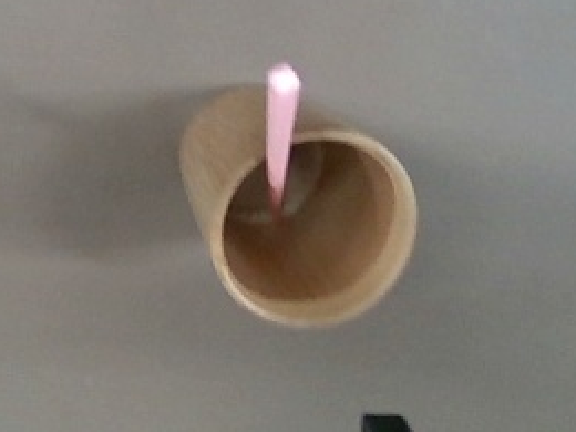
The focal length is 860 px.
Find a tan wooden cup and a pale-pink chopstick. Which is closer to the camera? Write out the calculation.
Tan wooden cup: pixel (311, 235), depth ≈ 41.4 cm
Pale-pink chopstick: pixel (278, 134), depth ≈ 29.0 cm
Depths: 29.0 < 41.4
Answer: pale-pink chopstick
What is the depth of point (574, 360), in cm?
50.1
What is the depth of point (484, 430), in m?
0.504
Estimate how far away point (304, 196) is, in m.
0.450
